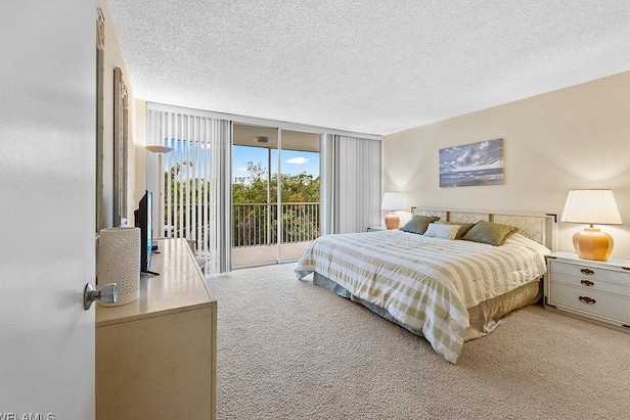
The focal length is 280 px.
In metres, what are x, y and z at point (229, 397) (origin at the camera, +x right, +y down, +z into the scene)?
(-0.52, 1.14, 1.71)

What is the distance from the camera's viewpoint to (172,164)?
13.2ft

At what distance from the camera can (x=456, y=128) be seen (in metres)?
4.45

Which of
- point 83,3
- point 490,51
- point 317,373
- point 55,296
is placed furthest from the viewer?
point 490,51

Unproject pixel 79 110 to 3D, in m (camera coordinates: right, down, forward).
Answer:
(-0.60, -0.25, 0.71)

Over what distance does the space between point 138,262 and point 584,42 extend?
141 inches

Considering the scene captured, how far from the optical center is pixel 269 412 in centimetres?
159

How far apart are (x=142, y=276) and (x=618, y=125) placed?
4443mm

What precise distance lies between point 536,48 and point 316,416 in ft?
10.8

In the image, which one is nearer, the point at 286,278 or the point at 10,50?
the point at 10,50

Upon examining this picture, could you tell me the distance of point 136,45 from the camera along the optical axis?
2.44 meters

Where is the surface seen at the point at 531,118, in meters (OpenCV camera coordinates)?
(2.71, -1.15, 3.61)

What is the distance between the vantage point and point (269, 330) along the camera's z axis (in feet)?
8.39

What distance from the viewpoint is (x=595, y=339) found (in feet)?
7.89

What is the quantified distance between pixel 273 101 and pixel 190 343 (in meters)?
3.33

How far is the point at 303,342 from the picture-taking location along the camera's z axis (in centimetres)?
234

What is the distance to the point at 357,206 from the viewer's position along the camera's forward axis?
5.68 metres

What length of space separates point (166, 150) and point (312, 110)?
6.77ft

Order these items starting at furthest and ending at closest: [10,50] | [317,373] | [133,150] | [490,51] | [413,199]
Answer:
1. [413,199]
2. [133,150]
3. [490,51]
4. [317,373]
5. [10,50]

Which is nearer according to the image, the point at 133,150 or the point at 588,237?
the point at 588,237

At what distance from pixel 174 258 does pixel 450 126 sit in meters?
4.36

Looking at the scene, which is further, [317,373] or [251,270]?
[251,270]

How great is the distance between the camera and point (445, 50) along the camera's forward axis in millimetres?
2508
